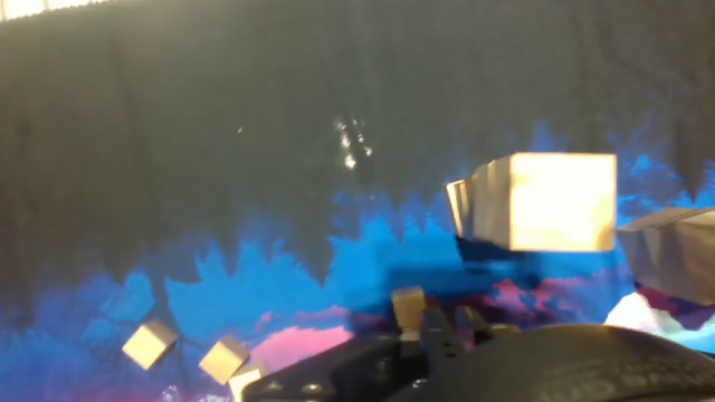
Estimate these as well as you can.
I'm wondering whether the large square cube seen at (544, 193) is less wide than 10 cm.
Yes.
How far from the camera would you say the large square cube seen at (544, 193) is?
About 25.9 cm.
